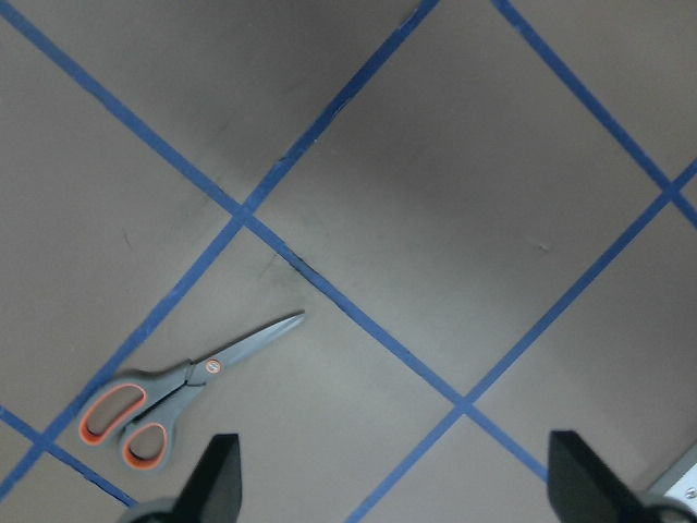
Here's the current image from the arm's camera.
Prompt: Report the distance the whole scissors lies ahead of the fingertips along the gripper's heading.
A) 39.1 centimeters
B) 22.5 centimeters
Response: B

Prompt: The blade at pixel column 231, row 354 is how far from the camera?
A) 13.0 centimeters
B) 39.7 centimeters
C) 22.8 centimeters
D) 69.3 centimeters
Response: B

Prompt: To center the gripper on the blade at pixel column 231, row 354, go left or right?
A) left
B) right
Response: A

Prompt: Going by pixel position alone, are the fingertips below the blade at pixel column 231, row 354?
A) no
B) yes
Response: B

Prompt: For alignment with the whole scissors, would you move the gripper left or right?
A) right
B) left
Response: B

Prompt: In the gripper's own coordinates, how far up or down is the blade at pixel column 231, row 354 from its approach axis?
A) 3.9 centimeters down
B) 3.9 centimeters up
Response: A

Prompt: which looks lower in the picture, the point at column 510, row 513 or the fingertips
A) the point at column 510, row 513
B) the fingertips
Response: A

